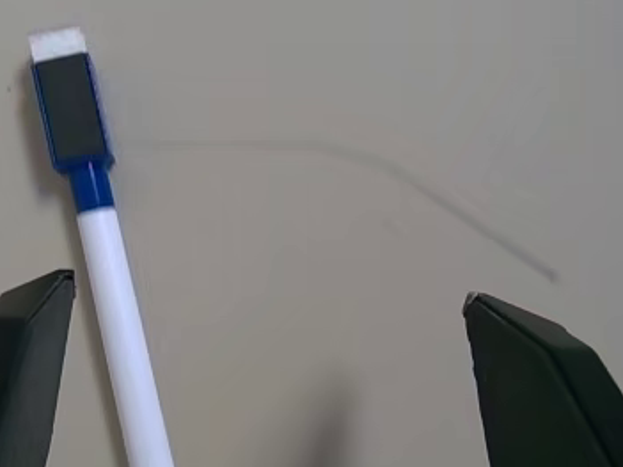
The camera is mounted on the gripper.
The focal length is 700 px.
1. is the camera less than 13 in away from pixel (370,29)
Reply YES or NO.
YES
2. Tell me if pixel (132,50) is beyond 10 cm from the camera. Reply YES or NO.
YES
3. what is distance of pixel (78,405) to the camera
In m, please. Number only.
0.165
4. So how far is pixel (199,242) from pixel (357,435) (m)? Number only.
0.063
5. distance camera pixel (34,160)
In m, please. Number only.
0.160
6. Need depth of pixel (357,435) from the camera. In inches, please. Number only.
6.9
